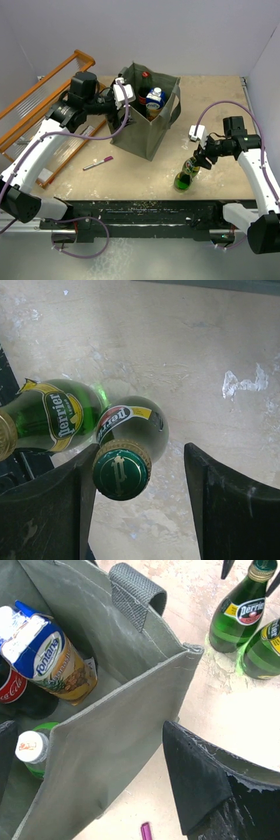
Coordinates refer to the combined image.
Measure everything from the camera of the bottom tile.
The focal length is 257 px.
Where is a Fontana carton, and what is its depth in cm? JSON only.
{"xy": [45, 656], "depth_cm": 30.6}
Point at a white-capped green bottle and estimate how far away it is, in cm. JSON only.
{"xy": [33, 748], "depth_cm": 24.4}
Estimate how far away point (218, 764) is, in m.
0.085
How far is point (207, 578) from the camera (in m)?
0.511
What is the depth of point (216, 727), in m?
0.421
